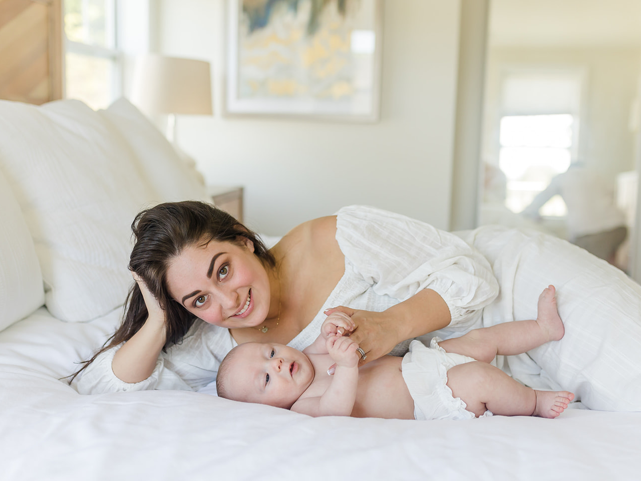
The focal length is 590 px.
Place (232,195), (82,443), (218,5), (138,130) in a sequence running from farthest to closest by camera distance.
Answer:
(218,5) > (232,195) > (138,130) > (82,443)

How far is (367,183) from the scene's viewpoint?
3.60 meters

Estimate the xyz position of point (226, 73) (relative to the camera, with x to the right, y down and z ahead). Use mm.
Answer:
(-577, -1017, 3594)

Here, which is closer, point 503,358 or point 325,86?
point 503,358

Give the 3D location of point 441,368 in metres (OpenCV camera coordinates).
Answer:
(0.22, 0.23, 1.07)

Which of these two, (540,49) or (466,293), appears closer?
(466,293)

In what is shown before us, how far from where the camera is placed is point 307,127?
3584 mm

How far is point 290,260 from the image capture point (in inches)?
55.6

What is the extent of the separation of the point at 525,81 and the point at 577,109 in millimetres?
341

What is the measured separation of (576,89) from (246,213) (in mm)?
2107

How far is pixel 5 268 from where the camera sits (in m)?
1.16

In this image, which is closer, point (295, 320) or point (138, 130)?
point (295, 320)

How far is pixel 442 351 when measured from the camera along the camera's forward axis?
3.70ft

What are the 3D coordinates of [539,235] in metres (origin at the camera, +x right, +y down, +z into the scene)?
(0.54, -0.01, 1.46)

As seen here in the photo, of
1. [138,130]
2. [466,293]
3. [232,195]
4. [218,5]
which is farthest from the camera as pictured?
[218,5]

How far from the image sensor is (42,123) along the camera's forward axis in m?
1.51

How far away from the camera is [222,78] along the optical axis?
11.8 feet

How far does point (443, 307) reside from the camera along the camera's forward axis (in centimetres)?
121

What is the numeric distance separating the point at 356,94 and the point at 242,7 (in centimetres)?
86

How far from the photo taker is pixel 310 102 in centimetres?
353

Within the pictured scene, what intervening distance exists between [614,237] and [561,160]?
0.55 metres

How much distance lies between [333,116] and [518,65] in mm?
1112

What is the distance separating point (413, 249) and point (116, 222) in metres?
0.76
